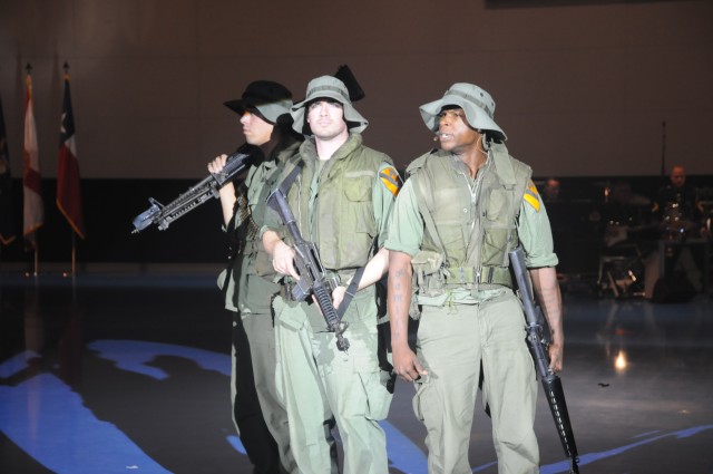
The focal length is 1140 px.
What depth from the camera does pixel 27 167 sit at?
15.6 metres

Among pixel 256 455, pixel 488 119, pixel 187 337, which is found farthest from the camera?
pixel 187 337

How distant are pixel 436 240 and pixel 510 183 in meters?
0.32

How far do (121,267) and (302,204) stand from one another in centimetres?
1326

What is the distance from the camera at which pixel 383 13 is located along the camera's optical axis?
16.7m

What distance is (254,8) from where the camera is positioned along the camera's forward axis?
55.4ft

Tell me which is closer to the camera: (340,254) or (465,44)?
(340,254)

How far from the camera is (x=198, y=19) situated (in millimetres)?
16922

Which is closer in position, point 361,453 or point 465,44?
point 361,453

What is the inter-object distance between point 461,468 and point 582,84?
13184mm

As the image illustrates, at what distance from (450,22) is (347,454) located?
13.1 meters

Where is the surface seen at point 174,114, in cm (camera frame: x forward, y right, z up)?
(1709, -272, 183)

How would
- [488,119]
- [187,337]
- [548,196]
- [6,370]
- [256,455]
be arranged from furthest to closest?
1. [548,196]
2. [187,337]
3. [6,370]
4. [256,455]
5. [488,119]

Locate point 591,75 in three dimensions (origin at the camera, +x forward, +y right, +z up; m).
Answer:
(16.33, 3.35, 2.31)

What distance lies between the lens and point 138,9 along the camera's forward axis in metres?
17.0

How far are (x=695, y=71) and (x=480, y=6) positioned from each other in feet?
10.4

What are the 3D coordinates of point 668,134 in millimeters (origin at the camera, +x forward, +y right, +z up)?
(16203, 4428, 1452)

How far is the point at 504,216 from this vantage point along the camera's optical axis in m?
3.95

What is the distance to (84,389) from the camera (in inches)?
290

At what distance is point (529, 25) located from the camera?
1636cm

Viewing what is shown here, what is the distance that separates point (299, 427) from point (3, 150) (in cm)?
1238

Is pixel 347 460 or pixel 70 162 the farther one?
pixel 70 162

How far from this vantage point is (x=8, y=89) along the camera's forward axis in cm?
1723
